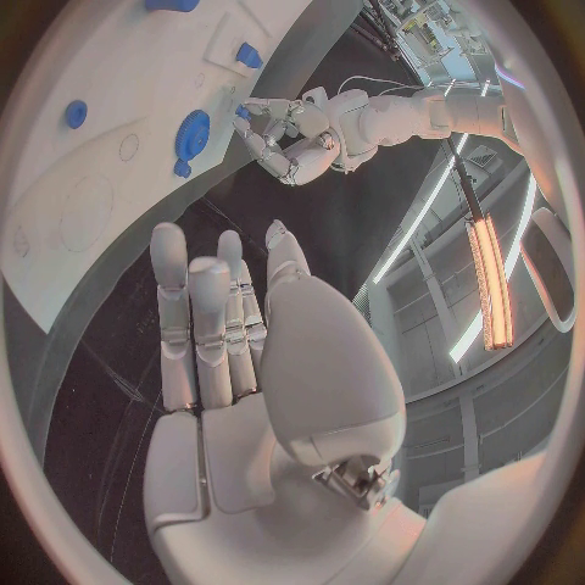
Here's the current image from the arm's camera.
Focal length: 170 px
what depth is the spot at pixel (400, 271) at 260.1 centimeters
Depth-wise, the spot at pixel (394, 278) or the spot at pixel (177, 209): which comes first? The spot at pixel (177, 209)
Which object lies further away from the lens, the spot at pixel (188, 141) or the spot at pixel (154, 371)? The spot at pixel (154, 371)
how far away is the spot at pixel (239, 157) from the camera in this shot 41.2 centimeters
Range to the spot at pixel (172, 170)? 17.7 centimeters
